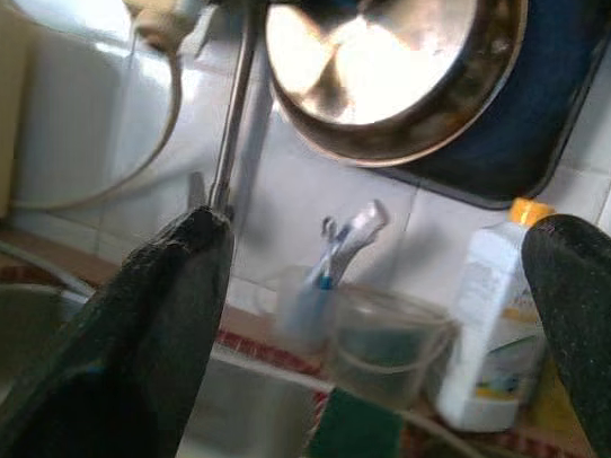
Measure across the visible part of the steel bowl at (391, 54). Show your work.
Actual size ~ 24.1 cm
Edges: (268, 54), (516, 54)
Size in the image = 516 - 268 = 248 px
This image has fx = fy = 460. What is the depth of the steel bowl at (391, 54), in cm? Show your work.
Distance = focal length * actual size / size in the image = 460 * 24.1 / 248 = 44.7 cm
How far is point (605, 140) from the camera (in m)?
0.47
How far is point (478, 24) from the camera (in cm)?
38.8
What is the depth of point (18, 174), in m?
0.60
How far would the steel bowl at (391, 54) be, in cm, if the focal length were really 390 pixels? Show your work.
Distance = focal length * actual size / size in the image = 390 * 24.1 / 248 = 37.9 cm
